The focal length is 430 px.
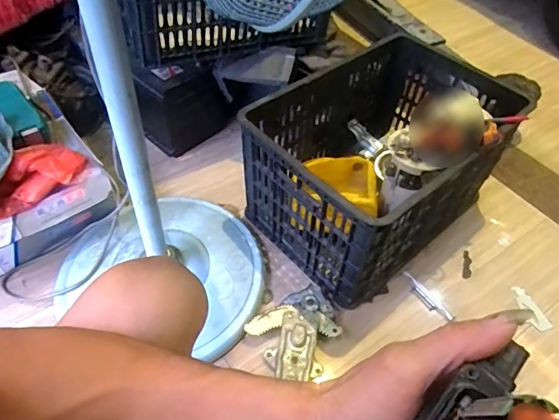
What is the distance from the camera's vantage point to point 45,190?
31.89 inches

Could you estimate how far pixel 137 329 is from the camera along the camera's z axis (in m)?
0.338

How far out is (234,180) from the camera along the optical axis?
40.57 inches

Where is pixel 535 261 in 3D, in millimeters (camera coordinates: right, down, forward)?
(536, 108, 909)

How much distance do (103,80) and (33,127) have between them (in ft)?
1.435

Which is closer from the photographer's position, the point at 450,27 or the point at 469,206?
the point at 469,206

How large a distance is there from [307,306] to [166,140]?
1.700ft

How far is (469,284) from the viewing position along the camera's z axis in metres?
0.873

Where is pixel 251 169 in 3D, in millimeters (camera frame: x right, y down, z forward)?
(-53, -77, 833)

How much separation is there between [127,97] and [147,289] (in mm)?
272

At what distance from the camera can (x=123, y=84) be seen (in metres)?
0.501

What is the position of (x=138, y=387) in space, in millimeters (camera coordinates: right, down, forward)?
(-86, 108, 264)

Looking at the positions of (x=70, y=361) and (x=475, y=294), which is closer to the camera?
(x=70, y=361)

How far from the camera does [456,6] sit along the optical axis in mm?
1652

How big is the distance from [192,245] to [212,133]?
0.379 meters

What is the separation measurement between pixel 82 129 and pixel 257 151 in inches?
21.86

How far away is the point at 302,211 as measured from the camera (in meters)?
0.778

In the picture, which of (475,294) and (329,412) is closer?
(329,412)

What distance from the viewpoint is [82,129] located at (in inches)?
42.82

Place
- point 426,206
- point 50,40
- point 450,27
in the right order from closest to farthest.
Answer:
point 426,206 → point 50,40 → point 450,27

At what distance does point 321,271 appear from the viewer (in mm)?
848

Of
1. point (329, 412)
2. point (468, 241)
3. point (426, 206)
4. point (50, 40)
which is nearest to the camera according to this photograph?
point (329, 412)
